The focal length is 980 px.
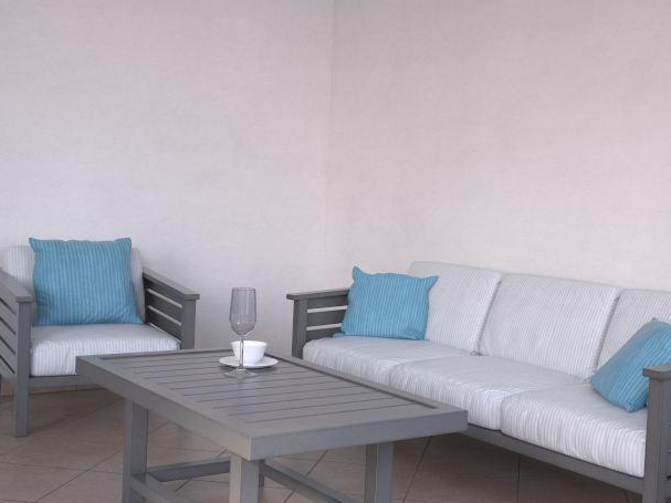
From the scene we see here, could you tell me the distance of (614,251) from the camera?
4.07m

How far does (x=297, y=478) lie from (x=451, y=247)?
6.36 feet

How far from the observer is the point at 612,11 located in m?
4.08

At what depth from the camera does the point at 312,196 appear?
231 inches

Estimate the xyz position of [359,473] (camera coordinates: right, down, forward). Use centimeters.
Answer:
(10, 86, 380)

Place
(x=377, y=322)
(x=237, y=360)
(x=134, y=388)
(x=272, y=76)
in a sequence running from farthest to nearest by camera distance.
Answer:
(x=272, y=76)
(x=377, y=322)
(x=237, y=360)
(x=134, y=388)

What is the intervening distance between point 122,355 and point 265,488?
2.32 feet

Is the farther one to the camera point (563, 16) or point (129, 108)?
point (129, 108)

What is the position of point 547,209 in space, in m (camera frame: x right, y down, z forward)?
(0.96, -0.19, 4.39)

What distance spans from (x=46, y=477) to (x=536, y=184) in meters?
2.42

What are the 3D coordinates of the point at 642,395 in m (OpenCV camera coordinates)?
(1.01, 0.47, 3.17)

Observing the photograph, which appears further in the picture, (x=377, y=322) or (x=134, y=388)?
(x=377, y=322)

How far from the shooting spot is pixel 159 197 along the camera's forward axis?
17.5 feet

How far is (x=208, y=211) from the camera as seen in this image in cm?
549

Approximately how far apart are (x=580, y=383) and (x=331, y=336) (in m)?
1.39

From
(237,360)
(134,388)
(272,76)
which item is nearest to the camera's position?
(134,388)

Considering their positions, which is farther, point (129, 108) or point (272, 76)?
point (272, 76)

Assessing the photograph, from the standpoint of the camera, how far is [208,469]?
347 centimetres

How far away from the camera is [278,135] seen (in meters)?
5.70

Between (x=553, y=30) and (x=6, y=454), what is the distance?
9.60ft

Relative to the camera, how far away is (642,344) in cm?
326

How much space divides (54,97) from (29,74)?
16cm

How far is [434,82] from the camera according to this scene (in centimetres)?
506
